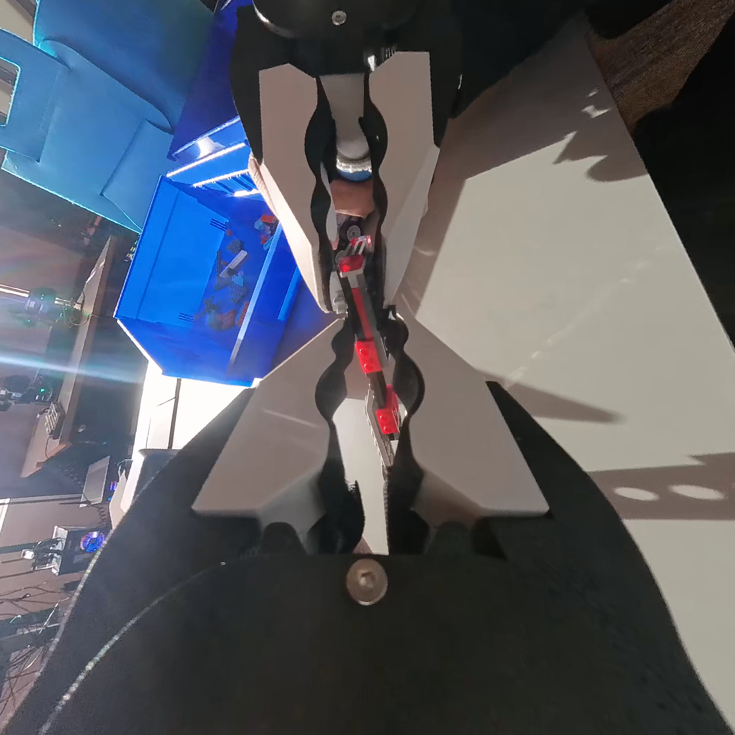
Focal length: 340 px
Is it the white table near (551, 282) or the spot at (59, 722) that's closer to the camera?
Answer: The spot at (59, 722).
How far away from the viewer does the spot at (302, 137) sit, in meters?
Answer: 0.130 meters.
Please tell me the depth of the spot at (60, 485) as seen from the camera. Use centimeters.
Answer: 270.1 centimeters.
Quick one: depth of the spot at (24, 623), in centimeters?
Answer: 208.6 centimeters.
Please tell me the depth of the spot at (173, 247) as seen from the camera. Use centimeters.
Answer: 49.2 centimeters.
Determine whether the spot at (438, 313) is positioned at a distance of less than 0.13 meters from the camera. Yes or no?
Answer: No.
